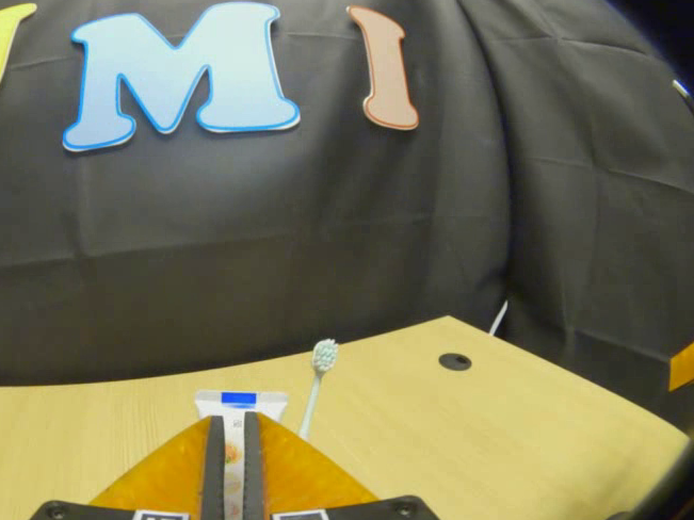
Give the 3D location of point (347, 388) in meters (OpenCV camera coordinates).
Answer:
(0.010, 0.213, 0.471)

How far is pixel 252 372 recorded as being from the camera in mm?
492

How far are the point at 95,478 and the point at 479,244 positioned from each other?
92.1cm

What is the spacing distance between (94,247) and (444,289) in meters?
0.755

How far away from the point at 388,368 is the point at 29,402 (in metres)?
0.574

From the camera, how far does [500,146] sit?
840 mm

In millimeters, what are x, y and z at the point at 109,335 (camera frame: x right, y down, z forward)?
(-376, 142, 432)

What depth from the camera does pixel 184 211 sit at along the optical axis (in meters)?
0.477

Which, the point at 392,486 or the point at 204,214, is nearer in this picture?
the point at 392,486

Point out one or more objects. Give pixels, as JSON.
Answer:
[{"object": "toothbrush", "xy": [320, 364]}, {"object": "toothpaste", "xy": [241, 402]}]

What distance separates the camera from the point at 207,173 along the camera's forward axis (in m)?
0.487

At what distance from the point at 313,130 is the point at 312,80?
119 millimetres

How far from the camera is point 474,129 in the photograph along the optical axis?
30.78 inches

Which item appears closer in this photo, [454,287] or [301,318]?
[301,318]

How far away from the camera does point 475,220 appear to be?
2.687 feet

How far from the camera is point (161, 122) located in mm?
441

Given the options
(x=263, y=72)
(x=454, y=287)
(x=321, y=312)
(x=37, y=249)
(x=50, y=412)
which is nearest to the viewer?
(x=50, y=412)

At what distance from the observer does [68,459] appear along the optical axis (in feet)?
0.713
